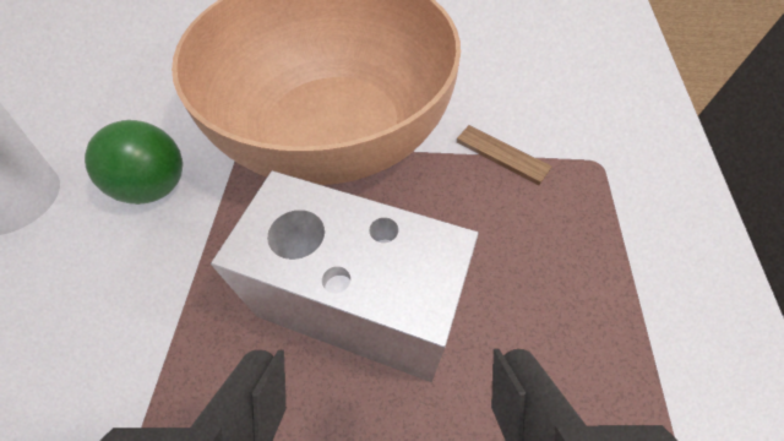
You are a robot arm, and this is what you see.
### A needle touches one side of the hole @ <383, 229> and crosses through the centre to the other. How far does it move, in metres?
0.014

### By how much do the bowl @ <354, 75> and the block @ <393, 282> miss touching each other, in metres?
0.015

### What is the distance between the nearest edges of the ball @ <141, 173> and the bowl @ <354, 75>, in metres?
0.023

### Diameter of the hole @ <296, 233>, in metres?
0.027

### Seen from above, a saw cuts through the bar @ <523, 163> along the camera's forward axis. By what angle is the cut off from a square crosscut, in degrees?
37

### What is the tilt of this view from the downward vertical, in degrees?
32

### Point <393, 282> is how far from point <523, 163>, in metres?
0.172

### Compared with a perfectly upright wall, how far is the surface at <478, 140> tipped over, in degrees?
89

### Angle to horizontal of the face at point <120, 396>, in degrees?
0

